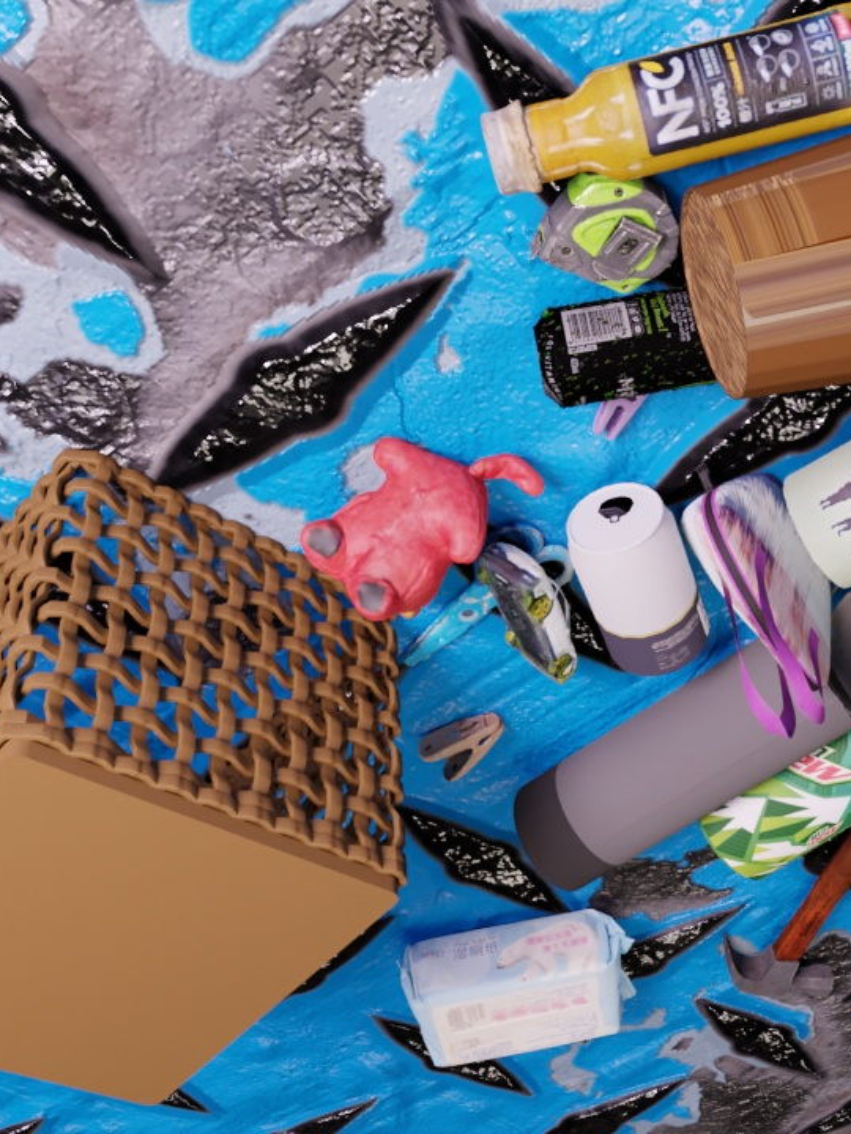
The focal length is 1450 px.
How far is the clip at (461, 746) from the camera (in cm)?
96.9
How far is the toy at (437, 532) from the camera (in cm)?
82.3
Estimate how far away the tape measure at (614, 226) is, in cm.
71.7
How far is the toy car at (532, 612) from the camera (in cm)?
87.0
